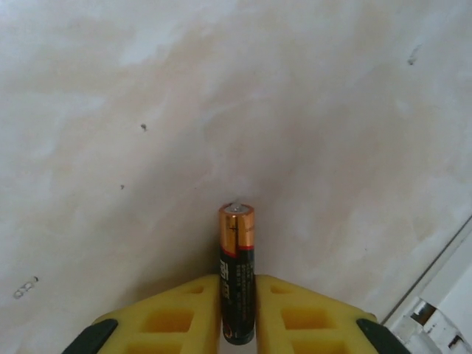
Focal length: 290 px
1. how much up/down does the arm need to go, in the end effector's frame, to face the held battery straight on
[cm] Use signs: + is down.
-2.1
